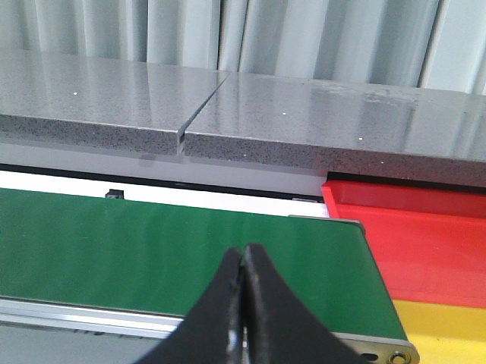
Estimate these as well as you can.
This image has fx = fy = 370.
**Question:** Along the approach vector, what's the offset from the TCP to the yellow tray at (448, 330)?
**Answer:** About 172 millimeters

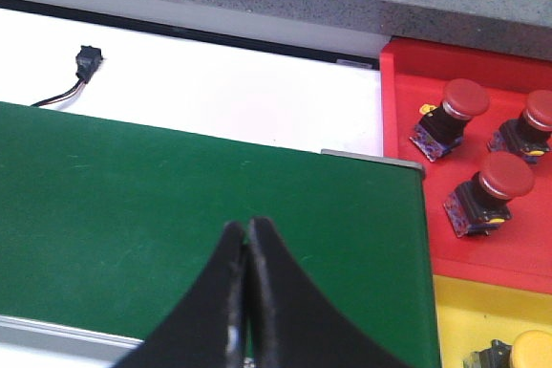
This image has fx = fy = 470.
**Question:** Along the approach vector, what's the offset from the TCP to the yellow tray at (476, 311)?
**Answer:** About 189 millimeters

